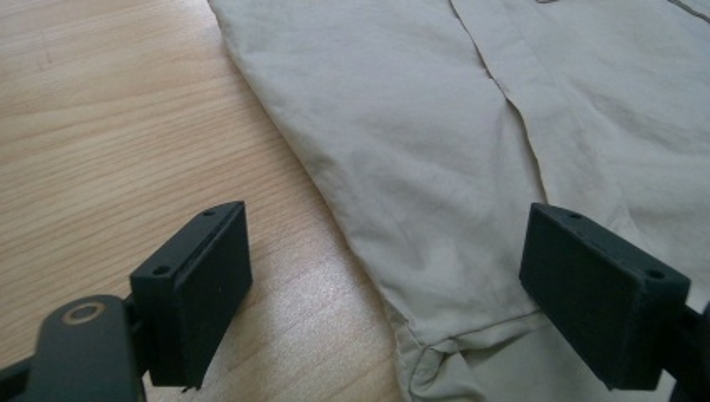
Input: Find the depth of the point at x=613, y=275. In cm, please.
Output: 6.4
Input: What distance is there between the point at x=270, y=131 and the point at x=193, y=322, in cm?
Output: 7.8
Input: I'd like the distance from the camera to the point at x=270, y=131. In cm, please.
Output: 12.6
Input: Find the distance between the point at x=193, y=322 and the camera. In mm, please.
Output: 63
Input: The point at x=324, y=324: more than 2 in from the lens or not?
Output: Yes.
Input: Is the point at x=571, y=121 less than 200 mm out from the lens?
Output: Yes.
